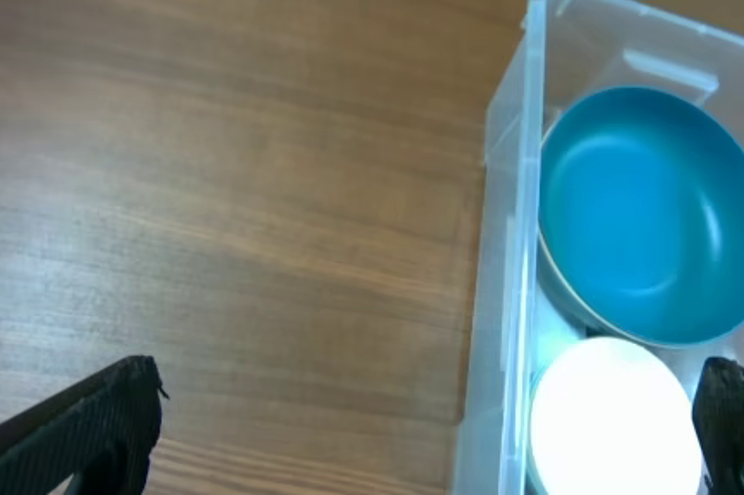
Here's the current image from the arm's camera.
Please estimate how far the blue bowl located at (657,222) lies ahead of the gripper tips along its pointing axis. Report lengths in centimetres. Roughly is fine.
34 centimetres
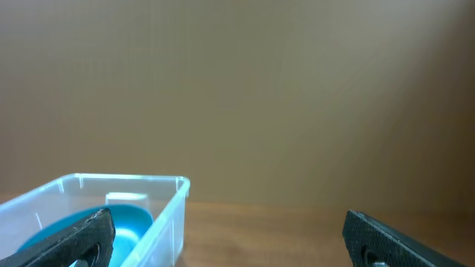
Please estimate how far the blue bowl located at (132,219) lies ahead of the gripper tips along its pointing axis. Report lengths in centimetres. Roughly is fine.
28 centimetres
